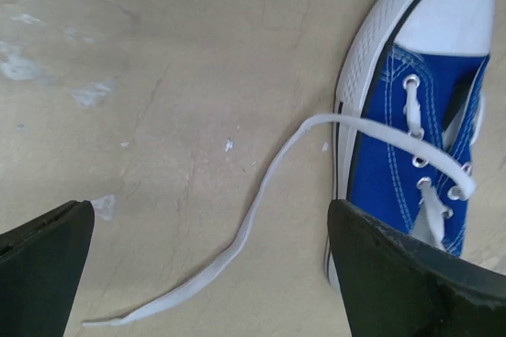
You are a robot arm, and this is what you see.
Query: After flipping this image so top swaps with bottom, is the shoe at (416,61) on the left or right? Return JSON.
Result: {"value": "right"}
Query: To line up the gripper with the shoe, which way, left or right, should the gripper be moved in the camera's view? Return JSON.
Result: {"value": "right"}
